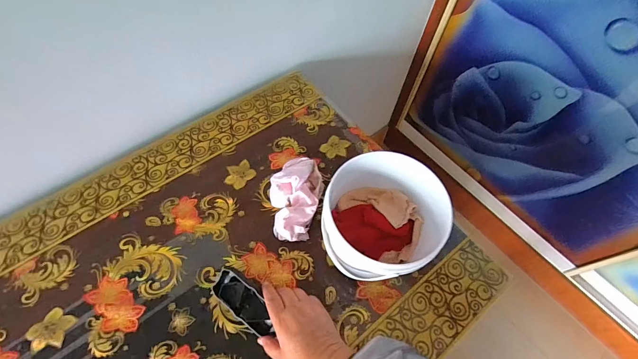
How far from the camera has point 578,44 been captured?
30.31 inches

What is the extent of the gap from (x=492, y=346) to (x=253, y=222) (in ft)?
3.99

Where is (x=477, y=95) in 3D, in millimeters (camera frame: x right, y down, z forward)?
(525, -279, 1049)

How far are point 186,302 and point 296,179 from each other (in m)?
0.25

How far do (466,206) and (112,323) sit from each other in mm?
1326

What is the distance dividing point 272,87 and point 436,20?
0.63 metres

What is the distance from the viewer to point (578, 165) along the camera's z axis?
0.93 meters

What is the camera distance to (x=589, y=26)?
0.73 m

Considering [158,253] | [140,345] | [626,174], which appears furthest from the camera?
[626,174]

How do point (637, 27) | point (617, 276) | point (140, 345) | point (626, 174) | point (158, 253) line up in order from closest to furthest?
1. point (140, 345)
2. point (158, 253)
3. point (637, 27)
4. point (626, 174)
5. point (617, 276)

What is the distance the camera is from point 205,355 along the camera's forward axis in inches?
17.70

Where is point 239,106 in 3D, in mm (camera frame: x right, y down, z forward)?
(-171, -157, 678)

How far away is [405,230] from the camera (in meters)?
0.48

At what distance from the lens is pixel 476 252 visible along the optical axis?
54.2 centimetres

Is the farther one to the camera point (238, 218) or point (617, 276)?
point (617, 276)

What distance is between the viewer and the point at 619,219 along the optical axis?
917mm

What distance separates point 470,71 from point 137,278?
1054 millimetres

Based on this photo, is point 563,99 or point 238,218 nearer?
point 238,218

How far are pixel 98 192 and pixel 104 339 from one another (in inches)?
9.79

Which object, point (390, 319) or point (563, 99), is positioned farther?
point (563, 99)

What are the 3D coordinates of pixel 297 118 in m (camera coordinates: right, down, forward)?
(-0.045, -0.130, 0.668)

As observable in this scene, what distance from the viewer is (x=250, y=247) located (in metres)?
0.53

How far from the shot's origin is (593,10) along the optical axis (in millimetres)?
711
